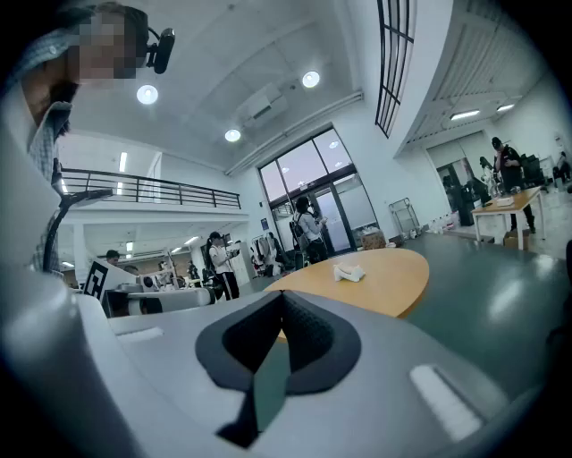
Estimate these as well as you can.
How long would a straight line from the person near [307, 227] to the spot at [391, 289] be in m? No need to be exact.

roughly 1.63 meters

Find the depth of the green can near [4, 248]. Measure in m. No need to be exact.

I can't find the green can in this picture.

